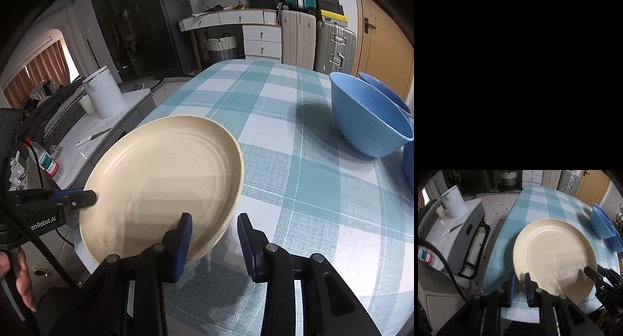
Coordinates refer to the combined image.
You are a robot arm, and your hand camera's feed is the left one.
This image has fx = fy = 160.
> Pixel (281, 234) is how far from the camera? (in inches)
5.3 inches
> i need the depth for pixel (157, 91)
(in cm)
144.8 centimeters
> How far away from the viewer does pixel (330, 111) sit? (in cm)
22.8 centimeters
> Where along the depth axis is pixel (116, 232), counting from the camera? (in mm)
144 millimeters
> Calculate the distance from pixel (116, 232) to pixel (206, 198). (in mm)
108 millimeters
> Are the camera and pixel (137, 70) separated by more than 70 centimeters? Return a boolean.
true
